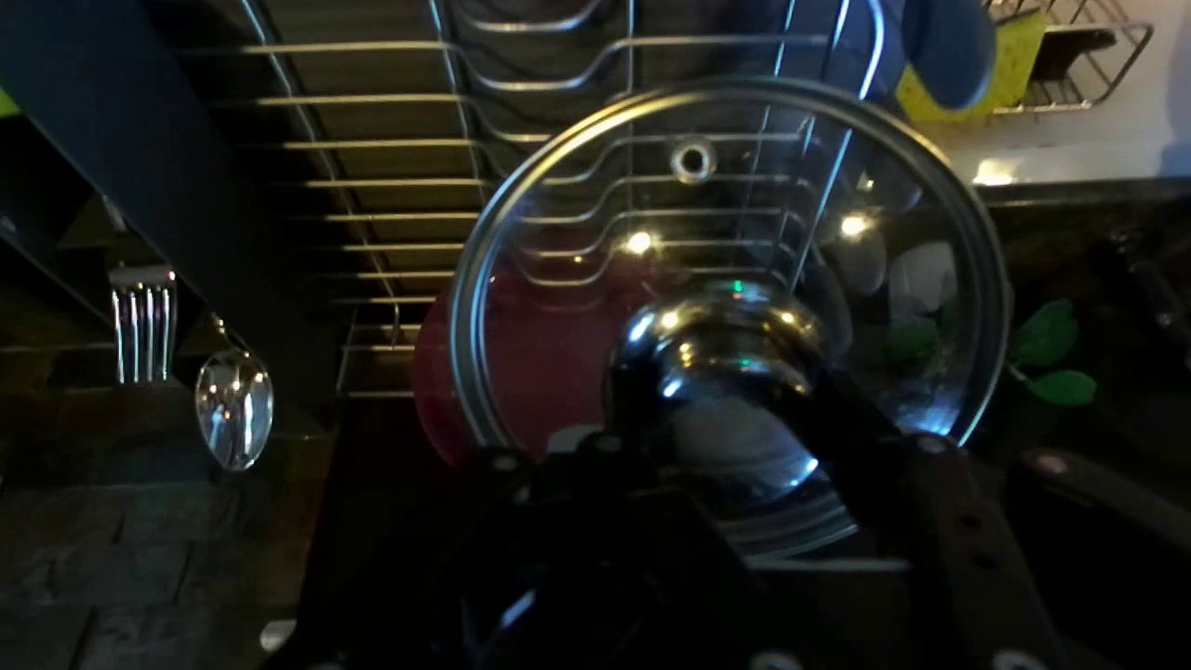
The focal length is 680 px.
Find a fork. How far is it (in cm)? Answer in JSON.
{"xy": [142, 320], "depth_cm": 31.5}
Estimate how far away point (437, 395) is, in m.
0.409
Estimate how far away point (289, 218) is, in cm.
43.0
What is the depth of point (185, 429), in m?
0.589
